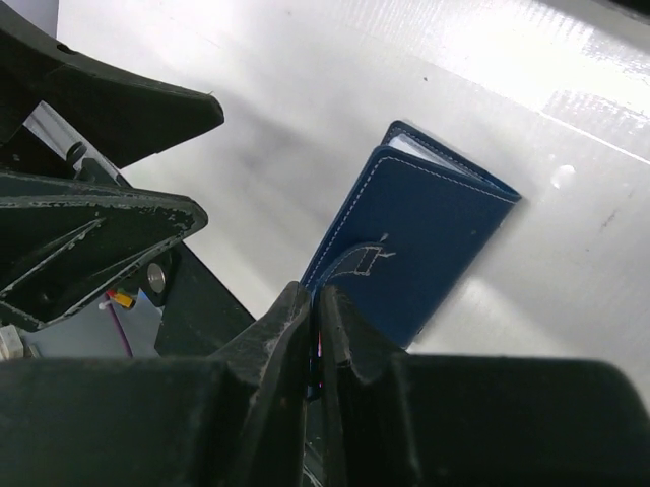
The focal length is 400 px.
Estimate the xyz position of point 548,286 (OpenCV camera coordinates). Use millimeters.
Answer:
(105, 21, 184)

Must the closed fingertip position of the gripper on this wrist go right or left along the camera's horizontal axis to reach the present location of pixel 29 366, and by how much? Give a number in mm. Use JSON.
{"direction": "left", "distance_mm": 21}

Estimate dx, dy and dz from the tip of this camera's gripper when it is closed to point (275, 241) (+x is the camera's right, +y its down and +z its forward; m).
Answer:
(-0.032, -0.018, 0.142)

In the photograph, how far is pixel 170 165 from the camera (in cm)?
36.2

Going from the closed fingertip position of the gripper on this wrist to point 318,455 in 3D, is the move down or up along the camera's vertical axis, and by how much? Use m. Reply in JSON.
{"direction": "down", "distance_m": 0.140}

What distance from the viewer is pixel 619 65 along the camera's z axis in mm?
158

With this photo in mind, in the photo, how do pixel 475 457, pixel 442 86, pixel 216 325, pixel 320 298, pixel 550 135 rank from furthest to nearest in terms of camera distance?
pixel 216 325, pixel 442 86, pixel 550 135, pixel 320 298, pixel 475 457

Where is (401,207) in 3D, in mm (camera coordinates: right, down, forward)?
(32, -13, 159)

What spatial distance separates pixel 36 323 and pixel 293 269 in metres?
0.16

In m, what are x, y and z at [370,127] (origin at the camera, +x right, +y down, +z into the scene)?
(0.028, -0.066, 0.231)

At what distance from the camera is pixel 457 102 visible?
199mm

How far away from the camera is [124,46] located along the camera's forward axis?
0.39 meters

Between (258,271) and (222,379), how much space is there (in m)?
0.28

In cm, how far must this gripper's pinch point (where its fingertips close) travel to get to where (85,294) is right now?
9.5

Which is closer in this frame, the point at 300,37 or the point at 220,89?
the point at 300,37

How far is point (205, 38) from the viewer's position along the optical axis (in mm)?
309

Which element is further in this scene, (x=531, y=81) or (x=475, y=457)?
(x=531, y=81)

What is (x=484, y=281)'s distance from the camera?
0.663 ft

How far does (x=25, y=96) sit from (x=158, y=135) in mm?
62

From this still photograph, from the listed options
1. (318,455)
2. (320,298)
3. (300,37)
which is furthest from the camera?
(318,455)

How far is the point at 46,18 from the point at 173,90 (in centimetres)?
44.7

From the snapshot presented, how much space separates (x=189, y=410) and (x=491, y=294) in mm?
196

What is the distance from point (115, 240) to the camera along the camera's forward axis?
0.15 m

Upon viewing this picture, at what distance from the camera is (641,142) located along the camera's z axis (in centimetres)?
15.7

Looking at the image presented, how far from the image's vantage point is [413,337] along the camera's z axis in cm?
21.6

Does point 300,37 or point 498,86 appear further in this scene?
point 300,37

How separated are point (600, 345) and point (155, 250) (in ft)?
0.64
